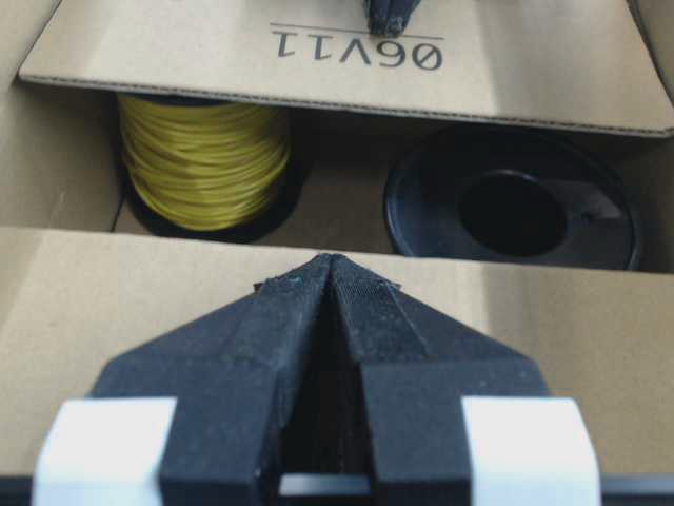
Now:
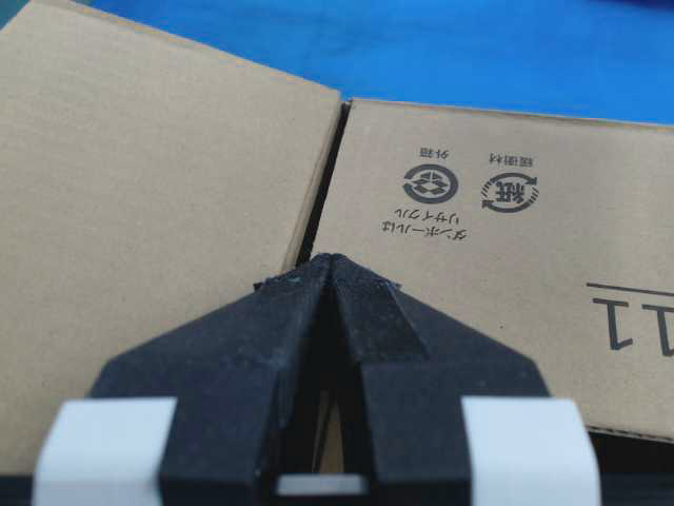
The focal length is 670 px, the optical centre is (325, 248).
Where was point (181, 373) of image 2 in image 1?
on the gripper
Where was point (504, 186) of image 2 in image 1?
out of view
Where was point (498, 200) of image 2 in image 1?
out of view
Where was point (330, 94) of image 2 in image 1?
out of view
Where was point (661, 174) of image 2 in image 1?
out of view
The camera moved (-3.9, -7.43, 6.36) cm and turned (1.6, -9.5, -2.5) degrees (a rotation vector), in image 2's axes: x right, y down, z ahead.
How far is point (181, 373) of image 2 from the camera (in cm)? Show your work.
In image 1: it moves with the camera, so can't triangulate
Depth by eye ≈ 7.5 cm
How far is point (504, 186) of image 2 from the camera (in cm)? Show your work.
In image 1: out of view, so can't triangulate
Depth by eye ≈ 16.9 cm
